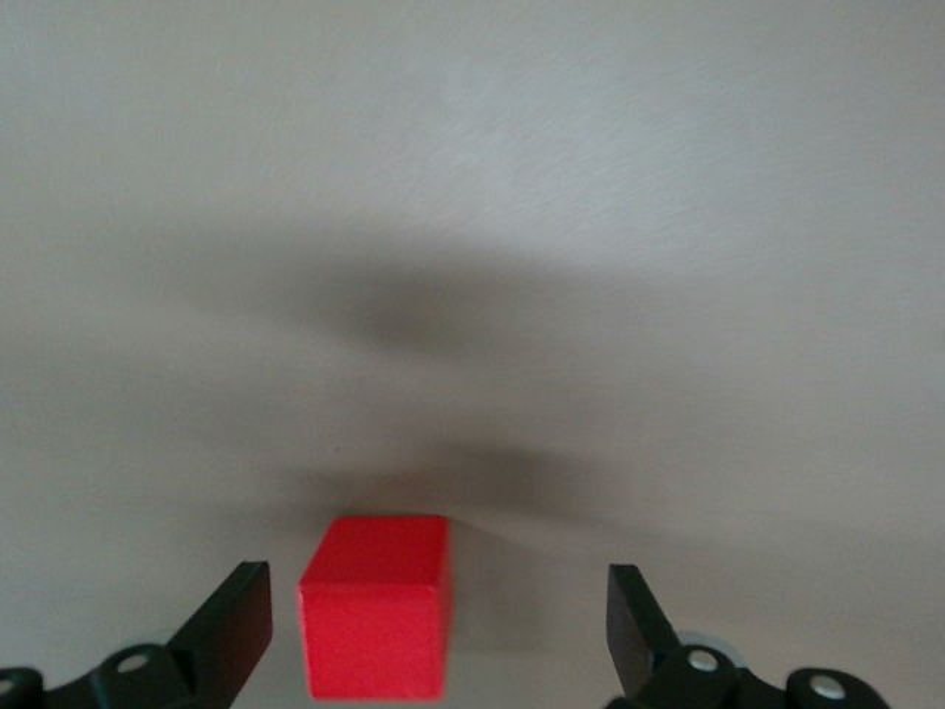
> How far is it, along the gripper's heading, from the fingertips to the deep red block?
Around 0.035 m
> to point at the deep red block how must the gripper move in left right and up down
0.025 m to the left, then 0.018 m down
